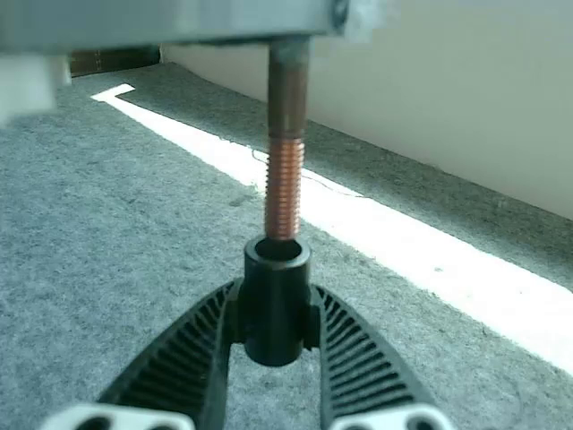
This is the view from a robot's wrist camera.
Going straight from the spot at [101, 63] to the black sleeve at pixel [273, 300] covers 0.707 meters.
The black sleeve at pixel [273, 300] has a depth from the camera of 0.111 meters.
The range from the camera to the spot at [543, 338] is 0.284 meters.
